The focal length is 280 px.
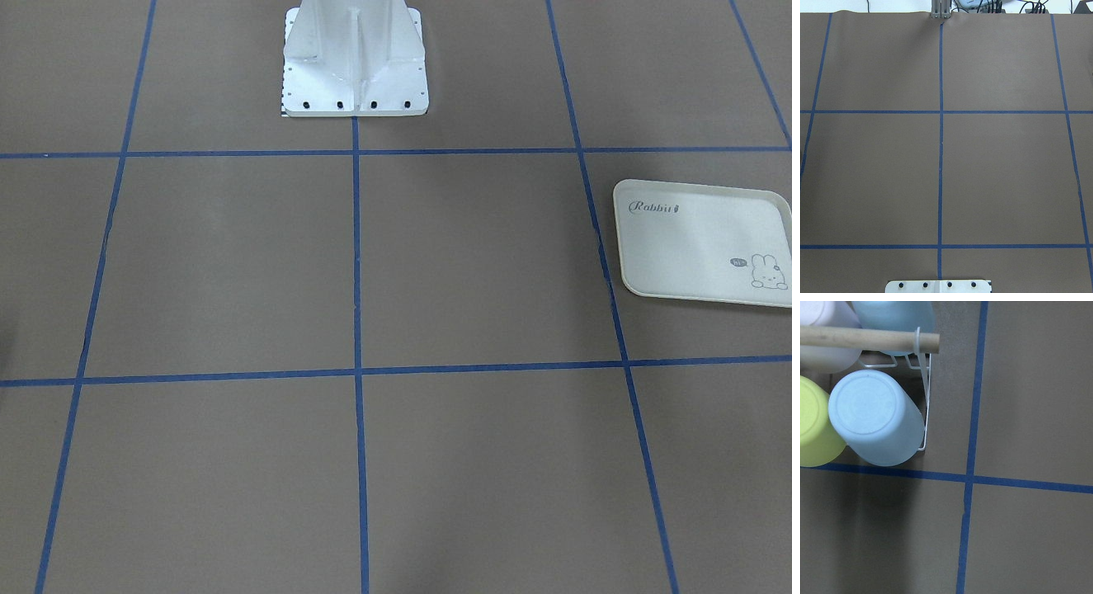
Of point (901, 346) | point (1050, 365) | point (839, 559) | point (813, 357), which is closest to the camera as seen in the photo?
point (901, 346)

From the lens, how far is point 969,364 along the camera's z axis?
14.71 inches

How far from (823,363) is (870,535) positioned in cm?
20.9

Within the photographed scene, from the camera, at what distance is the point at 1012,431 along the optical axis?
1.207 ft

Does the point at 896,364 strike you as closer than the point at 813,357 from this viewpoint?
No

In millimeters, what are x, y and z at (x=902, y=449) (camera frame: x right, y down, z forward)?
(-39, 2, 250)

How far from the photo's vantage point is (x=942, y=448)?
1.188 ft

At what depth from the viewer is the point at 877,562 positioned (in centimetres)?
34.7

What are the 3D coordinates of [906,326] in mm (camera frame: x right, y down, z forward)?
(-35, -107, 249)

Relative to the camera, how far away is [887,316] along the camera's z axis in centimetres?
23.2

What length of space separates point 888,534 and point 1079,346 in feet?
1.155

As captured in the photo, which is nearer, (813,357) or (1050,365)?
(813,357)

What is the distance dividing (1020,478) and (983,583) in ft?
0.454

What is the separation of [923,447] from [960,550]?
0.453 ft

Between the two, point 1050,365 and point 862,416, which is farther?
point 1050,365

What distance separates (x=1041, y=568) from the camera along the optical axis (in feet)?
1.164

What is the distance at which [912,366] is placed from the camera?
1.196 feet

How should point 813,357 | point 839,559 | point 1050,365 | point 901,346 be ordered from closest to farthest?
1. point 901,346
2. point 813,357
3. point 839,559
4. point 1050,365

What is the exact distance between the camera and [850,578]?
0.344m

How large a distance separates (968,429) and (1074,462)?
144 millimetres

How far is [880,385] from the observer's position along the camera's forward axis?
209 millimetres

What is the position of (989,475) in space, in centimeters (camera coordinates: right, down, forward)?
(5.5, 3.6, 36.2)

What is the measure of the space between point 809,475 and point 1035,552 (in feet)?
0.987
